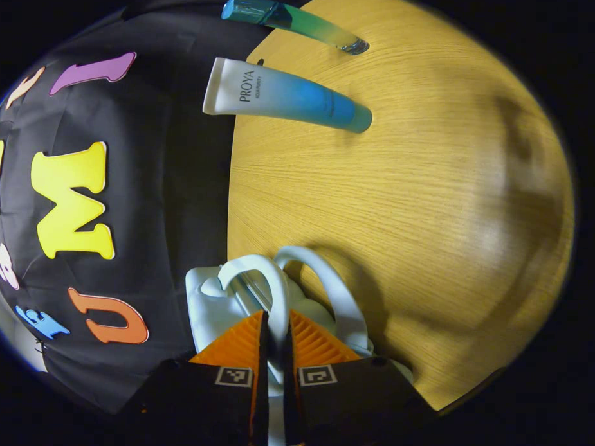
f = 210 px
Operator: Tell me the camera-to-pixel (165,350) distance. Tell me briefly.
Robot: That's 20.7 inches.
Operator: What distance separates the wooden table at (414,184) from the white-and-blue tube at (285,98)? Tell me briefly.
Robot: Best guess: 3.9 inches.
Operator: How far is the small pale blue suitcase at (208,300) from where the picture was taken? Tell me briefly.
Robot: About 6.3 inches.
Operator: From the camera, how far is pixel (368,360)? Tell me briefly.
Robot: It's about 2.6 inches away.
